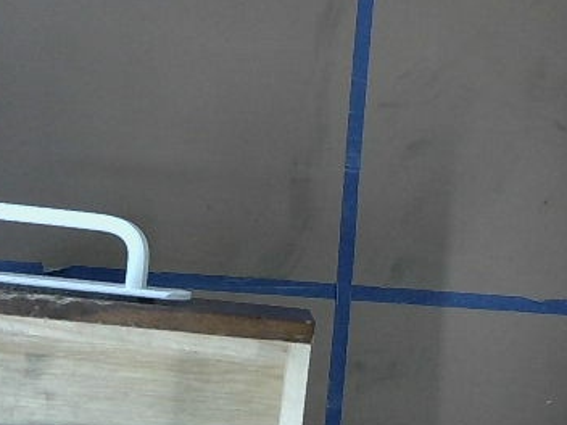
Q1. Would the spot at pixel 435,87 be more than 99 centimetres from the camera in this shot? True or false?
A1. false

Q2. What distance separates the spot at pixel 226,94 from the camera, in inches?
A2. About 18.5 inches from the camera.

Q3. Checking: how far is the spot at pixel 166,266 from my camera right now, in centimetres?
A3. Maybe 47.7 centimetres.

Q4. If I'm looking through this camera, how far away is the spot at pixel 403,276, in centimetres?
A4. About 47.4 centimetres from the camera.

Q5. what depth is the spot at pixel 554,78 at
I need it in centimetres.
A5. It's 46.5 centimetres away.

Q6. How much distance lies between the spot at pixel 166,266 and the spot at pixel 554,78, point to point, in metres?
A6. Roughly 0.274 metres in a straight line.

